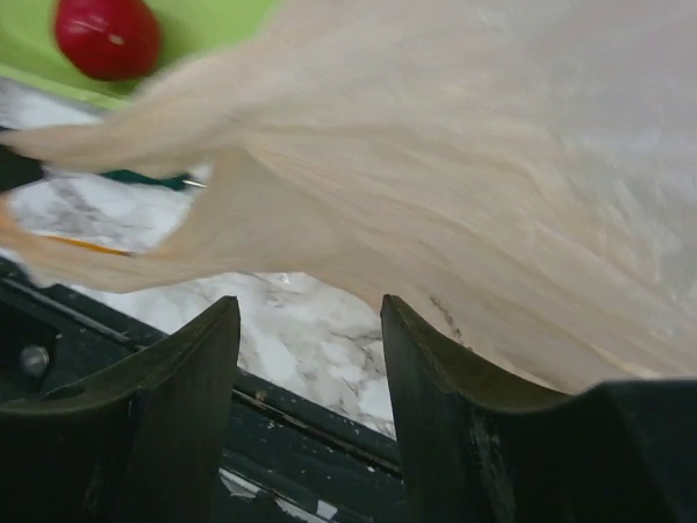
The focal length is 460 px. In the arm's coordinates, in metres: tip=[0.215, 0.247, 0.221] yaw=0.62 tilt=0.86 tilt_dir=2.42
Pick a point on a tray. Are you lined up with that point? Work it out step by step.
Tray: pixel (210, 6)
Spot straight below the gripper: (389, 262)
Gap right in the picture ≈ -0.139 m
Gap up in the picture ≈ 0.205 m
Picture right, in the arm's axes = (cos(yaw), sin(yaw)) = (cos(0.62), sin(0.62)) = (0.814, 0.581)
Picture up, in the arm's axes = (-sin(yaw), cos(yaw)) = (-0.581, 0.814)
Move = gap right * picture right + gap up * picture up = -0.139 * (0.814, 0.581) + 0.205 * (-0.581, 0.814) = (-0.232, 0.086) m
Target = tip + move = (0.215, 0.247) + (-0.232, 0.086) = (-0.017, 0.333) m
Distance to move = sqrt((-0.232)^2 + 0.086^2) = 0.247 m
Lined up (within 0.02 m)? 0.247 >= 0.02, so no
